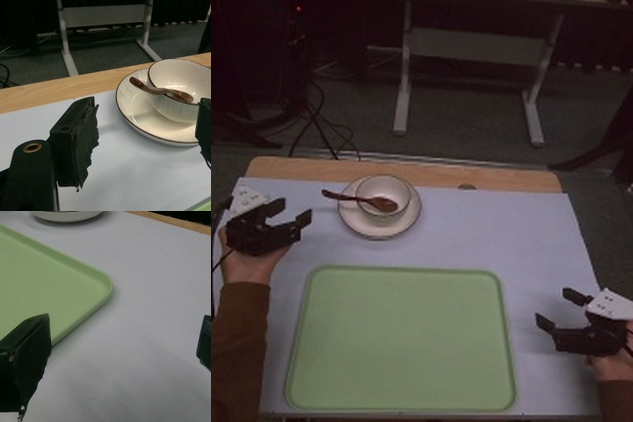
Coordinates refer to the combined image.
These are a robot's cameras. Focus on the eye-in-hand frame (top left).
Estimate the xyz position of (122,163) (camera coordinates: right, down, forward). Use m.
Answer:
(0.023, 0.076, 0.247)

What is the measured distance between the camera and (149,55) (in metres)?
1.740

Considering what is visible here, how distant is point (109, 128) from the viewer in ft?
0.957

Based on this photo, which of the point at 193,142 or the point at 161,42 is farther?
the point at 161,42

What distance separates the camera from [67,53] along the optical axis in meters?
1.678

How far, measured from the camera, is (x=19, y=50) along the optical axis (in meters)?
1.807

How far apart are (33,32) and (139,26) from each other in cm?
127.6

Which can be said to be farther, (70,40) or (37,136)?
(70,40)

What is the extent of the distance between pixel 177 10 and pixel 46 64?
170.7 centimetres

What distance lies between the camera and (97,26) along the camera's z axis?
168.0 cm

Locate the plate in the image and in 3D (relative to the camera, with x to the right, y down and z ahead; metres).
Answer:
(141, 113), at (0.058, 0.012, 0.304)

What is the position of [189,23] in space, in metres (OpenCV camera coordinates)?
(1.118, -1.099, 2.420)

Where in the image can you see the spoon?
(154,89)

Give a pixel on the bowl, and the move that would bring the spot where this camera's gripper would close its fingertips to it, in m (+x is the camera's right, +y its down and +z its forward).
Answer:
[186,82], offset (0.111, -0.045, 0.190)

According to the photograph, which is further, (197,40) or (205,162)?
(197,40)

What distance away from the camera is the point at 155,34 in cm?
212.0

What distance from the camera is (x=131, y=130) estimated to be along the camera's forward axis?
0.288 metres

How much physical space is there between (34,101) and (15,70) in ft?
4.434

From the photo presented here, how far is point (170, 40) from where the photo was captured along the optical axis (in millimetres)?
2007

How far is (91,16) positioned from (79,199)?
5.324 ft
